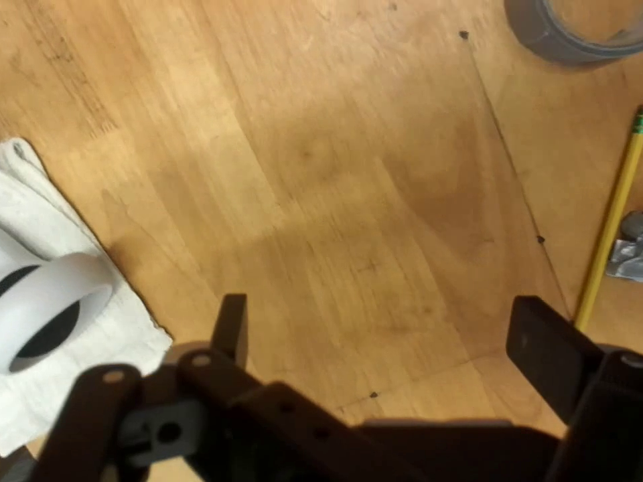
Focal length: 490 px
**Ranking the tape roll located at (x=566, y=47) and the yellow pencil located at (x=613, y=213) by distance from the camera, which comes out farther?**
Farther: the yellow pencil

**depth of pixel (x=21, y=425)
Use cm.**
39.1 centimeters, roughly.

**Estimate the distance between the camera and the white controller located at (x=38, y=306). Use cm.**
Approximately 28.5 centimeters.

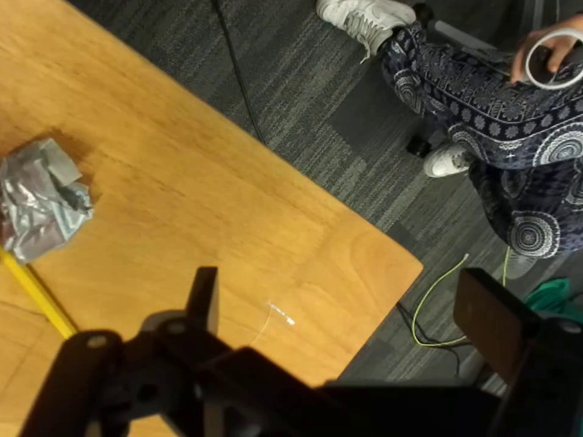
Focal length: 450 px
**Ranking pixel (x=560, y=94) and pixel (x=190, y=122) by distance from the camera, which comes out farther?**
Farther: pixel (x=560, y=94)

**depth of pixel (x=265, y=81)
Use cm.**
118.7 centimeters, roughly.

**Estimate the distance between the camera and pixel (x=68, y=198). Use cm.**
Approximately 19.5 centimeters.

